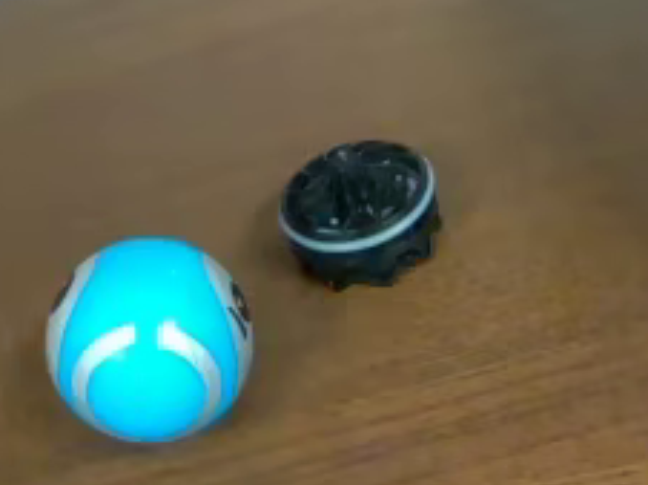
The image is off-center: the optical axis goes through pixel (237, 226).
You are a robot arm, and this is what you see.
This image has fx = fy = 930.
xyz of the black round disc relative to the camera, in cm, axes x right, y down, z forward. (4.1, -0.5, 30.4)
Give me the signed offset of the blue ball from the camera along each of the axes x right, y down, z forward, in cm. (-2.2, 3.1, 25.0)
